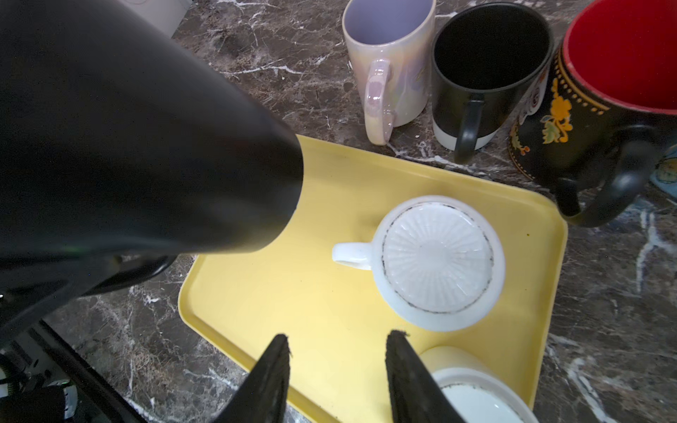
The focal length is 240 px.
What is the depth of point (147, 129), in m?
0.07
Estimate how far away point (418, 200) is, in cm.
18.6
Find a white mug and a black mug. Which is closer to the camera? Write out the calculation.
White mug: pixel (433, 257), depth ≈ 16.8 cm
Black mug: pixel (492, 46), depth ≈ 22.5 cm
Comparison: 16.8 < 22.5
Closer to the camera: white mug
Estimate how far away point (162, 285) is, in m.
0.34
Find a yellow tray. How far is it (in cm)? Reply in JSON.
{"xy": [278, 289], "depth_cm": 28.7}
